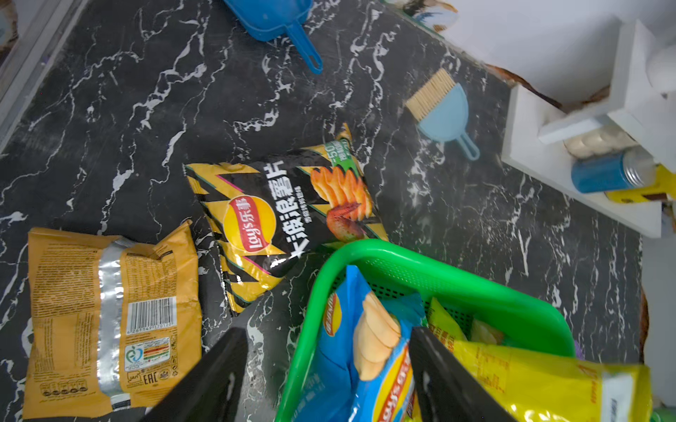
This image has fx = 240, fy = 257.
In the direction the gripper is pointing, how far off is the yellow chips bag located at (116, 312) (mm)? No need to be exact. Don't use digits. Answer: one hundred six millimetres
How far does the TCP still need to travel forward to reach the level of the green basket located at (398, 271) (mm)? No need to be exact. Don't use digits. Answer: one hundred sixty-nine millimetres
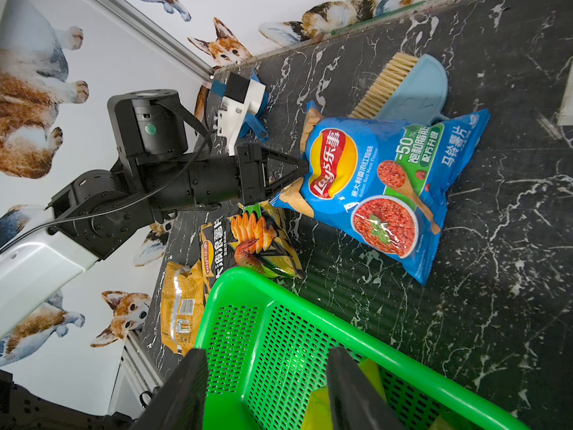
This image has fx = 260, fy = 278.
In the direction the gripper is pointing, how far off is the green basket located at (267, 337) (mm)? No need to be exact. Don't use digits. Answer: two hundred twenty-eight millimetres
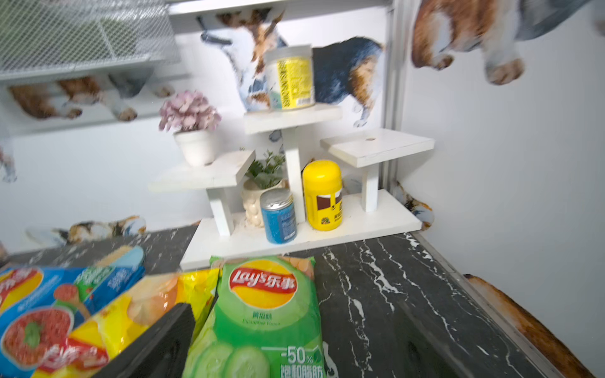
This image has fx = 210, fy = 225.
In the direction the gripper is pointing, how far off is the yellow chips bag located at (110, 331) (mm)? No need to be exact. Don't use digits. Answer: seventy millimetres
